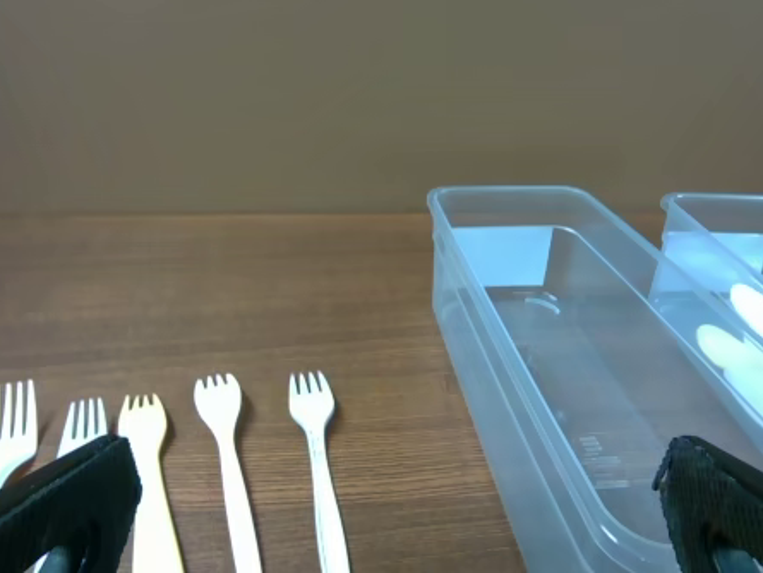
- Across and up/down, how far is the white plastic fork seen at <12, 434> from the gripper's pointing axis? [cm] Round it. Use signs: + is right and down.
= -23, 16
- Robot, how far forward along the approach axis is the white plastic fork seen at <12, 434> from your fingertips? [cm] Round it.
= 18
